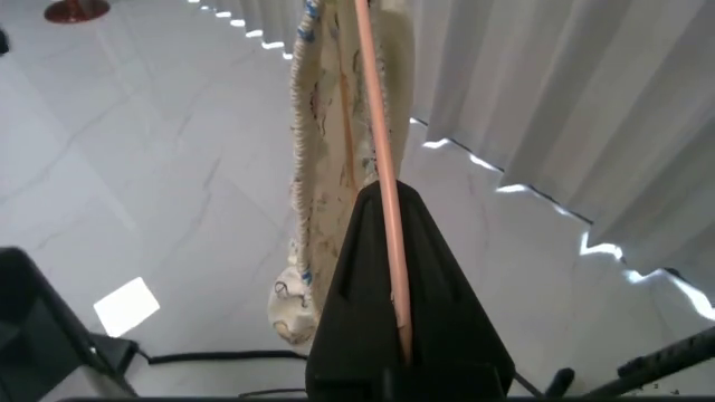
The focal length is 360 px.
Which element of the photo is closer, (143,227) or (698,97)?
(698,97)

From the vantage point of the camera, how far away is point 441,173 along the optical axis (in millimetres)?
1569

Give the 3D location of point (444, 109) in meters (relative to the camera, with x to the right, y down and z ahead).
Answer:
(0.382, -0.382, 1.518)

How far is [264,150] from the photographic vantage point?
5.377 feet

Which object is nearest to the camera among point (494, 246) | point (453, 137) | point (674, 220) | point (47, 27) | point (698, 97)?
point (698, 97)

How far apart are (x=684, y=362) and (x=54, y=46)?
2977mm

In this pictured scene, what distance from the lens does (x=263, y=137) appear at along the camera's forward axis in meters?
1.69

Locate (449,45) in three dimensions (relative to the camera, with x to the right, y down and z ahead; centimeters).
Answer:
(34.6, -55.9, 128.9)

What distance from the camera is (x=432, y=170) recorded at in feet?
5.19

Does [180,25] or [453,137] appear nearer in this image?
[453,137]

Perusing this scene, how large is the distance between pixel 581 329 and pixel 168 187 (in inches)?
63.62

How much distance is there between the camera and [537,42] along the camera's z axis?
3.542ft

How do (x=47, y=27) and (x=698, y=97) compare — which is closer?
(x=698, y=97)

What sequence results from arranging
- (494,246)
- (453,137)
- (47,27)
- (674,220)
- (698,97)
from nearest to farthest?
(698,97) < (674,220) < (494,246) < (453,137) < (47,27)

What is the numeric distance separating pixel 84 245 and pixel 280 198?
2.389 ft

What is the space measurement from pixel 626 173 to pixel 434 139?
0.74 meters

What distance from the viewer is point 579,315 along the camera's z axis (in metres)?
1.19

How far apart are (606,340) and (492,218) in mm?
545

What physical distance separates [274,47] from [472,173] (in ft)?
4.59

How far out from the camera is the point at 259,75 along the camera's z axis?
1982mm

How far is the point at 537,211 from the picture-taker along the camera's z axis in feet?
4.71

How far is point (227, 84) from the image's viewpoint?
6.328ft

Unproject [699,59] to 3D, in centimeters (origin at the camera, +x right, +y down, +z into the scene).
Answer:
(81.1, -32.9, 82.6)
